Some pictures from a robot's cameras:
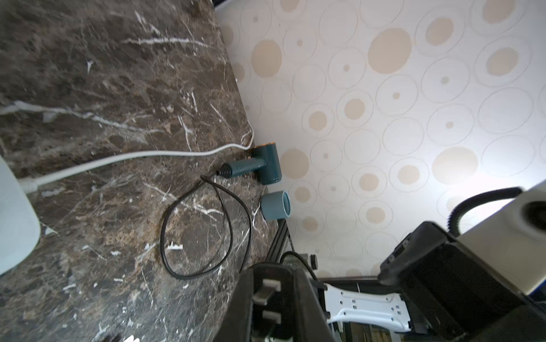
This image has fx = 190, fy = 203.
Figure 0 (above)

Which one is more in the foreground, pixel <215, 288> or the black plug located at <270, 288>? The black plug located at <270, 288>.
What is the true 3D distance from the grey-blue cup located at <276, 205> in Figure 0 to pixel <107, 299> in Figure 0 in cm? 40.2 centimeters.
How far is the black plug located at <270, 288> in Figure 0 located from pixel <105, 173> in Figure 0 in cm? 23.3 centimeters.
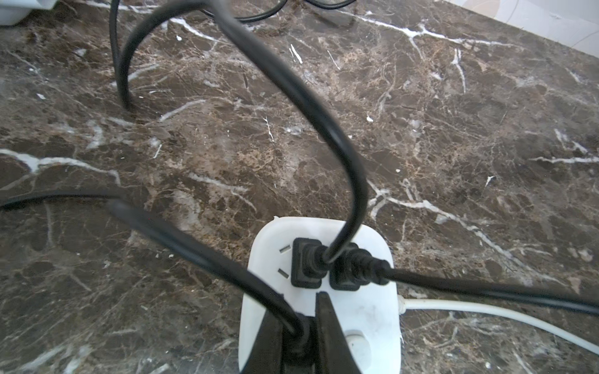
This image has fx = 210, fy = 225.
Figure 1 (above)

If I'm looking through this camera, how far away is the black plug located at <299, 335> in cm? 6.9 centimeters.
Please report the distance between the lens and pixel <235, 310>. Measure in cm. 14.5 centimeters.
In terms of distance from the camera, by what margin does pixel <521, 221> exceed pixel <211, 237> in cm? 4.9 centimeters.
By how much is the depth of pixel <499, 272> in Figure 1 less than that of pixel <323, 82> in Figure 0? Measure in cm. 40.0 centimeters.
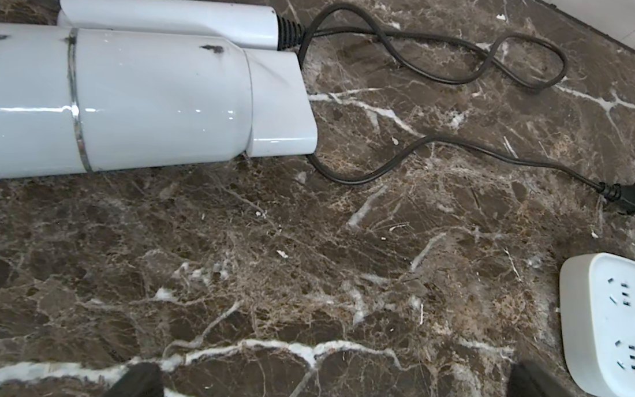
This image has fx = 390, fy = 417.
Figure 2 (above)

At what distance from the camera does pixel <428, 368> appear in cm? 26.0 centimeters.
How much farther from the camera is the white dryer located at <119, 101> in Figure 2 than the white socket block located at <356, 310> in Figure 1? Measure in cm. 5.0 centimeters.
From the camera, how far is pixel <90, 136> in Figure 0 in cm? 21.0 centimeters.
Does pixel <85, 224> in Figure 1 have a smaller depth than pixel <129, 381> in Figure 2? No.
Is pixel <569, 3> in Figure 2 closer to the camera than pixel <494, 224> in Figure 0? No.
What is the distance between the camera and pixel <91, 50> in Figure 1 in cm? 19.0 centimeters.
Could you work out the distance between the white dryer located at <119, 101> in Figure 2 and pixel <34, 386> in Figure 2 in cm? 13.1 centimeters.
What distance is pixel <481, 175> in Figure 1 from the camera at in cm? 21.6 centimeters.
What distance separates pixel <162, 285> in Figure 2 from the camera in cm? 22.1 centimeters.
